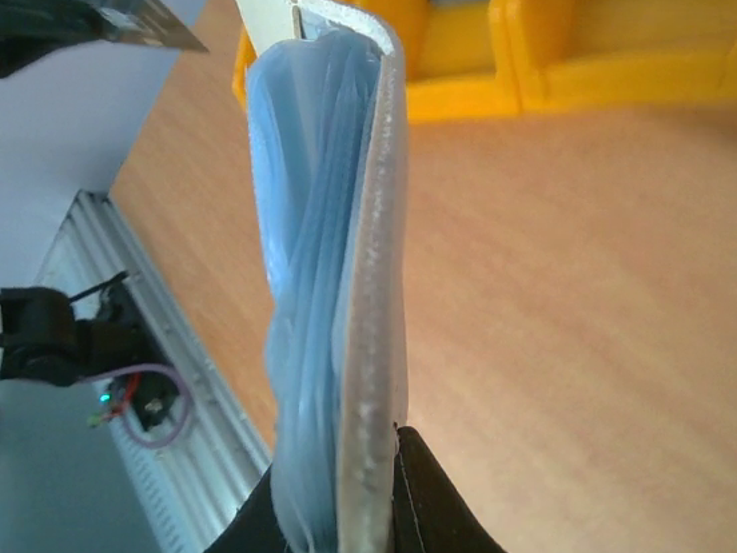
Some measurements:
point (207, 409)-point (116, 201) closer to camera: point (207, 409)
range point (439, 397) to point (183, 378): 300 millimetres
depth order point (497, 526) vs point (692, 457) - farther: point (497, 526)
depth at point (178, 538): 503 millimetres
point (183, 378) depth from viewpoint: 543 millimetres
